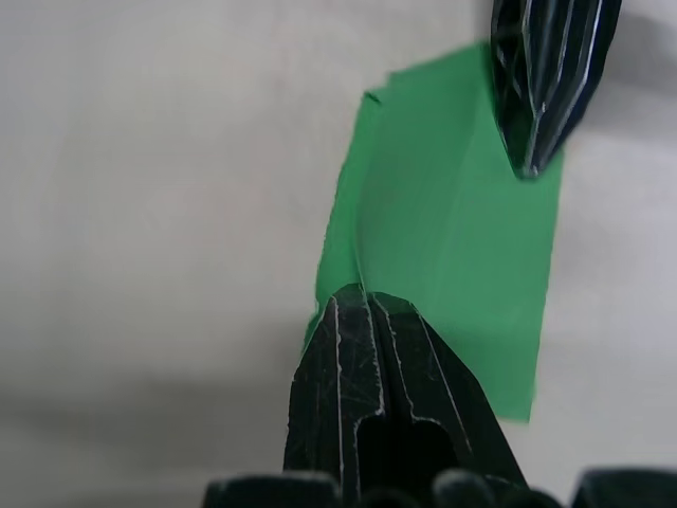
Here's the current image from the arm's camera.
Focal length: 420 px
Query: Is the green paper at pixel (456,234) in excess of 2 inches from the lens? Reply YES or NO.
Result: YES
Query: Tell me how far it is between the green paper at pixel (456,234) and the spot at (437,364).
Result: about 2.3 inches
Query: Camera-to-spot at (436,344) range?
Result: about 2.8 inches
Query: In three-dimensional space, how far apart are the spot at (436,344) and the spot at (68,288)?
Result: about 3.3 inches
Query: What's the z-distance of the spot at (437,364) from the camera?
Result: about 2.6 inches
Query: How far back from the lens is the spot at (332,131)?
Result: about 4.6 inches
